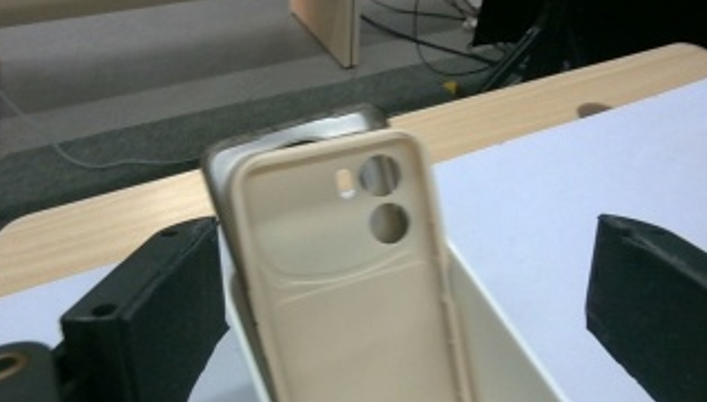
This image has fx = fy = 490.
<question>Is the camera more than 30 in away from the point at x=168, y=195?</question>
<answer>no</answer>
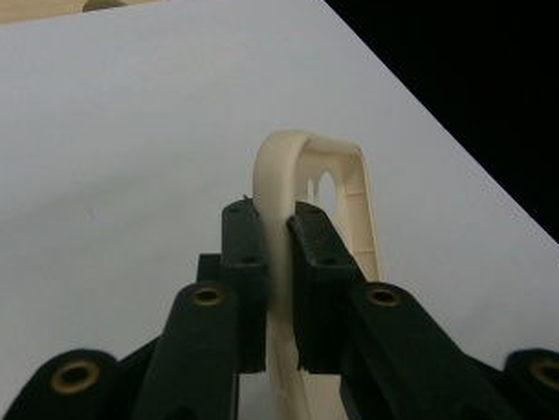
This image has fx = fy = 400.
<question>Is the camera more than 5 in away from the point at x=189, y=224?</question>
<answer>yes</answer>
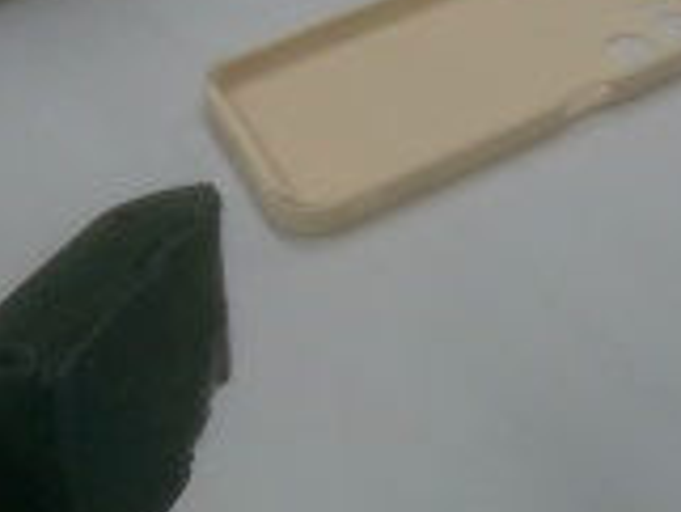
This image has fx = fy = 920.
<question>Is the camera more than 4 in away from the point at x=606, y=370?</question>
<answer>yes</answer>
